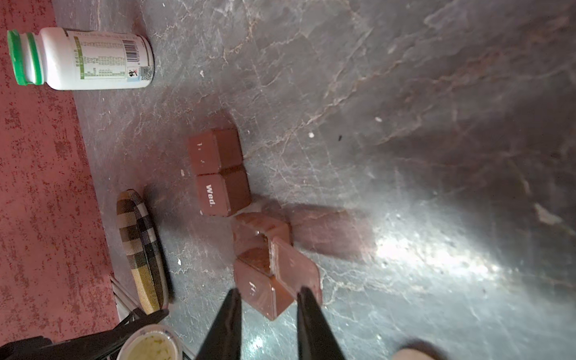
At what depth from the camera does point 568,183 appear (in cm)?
9.2

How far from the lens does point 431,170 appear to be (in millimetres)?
116

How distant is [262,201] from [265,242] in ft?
0.098

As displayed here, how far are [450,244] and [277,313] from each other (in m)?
0.106

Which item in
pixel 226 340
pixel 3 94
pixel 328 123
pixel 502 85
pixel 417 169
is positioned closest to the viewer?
pixel 226 340

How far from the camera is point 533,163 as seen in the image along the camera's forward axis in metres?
0.095

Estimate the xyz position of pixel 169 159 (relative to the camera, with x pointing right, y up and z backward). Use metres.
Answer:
(-0.129, 0.022, -0.284)

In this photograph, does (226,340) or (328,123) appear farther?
(328,123)

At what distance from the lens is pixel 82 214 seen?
62.7 cm

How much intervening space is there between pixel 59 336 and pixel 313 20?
80.9 centimetres

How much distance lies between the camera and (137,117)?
1.051 ft

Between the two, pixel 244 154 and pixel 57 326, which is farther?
pixel 57 326

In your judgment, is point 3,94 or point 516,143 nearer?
point 516,143

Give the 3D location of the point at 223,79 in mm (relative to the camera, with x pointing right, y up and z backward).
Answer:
(-47, 69, -190)

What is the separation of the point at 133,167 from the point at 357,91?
35.0 cm

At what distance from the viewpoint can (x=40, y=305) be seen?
57.4cm

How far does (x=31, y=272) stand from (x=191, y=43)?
0.660 metres

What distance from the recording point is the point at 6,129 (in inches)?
20.65

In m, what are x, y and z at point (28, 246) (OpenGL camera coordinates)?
(-0.560, -0.134, -0.557)

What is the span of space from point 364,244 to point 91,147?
0.597 metres

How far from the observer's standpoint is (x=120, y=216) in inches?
13.30

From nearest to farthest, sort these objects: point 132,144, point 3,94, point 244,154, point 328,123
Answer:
1. point 328,123
2. point 244,154
3. point 132,144
4. point 3,94

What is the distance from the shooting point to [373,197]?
0.448 feet
